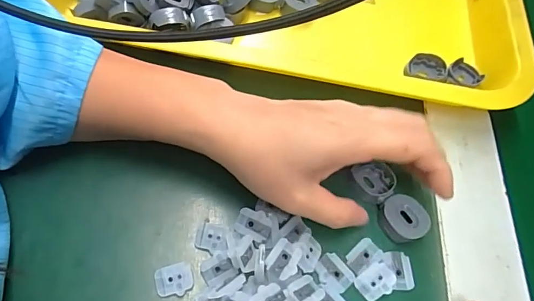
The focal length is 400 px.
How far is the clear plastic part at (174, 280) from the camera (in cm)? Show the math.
Opposite edges: (154, 280), (193, 280)
Actual size ≈ 2.3 cm
Size in pixels = 193 - 154 = 39 px
Depth = focal length × actual size / size in pixels = 400 × 2.3 / 39 = 23.6 cm
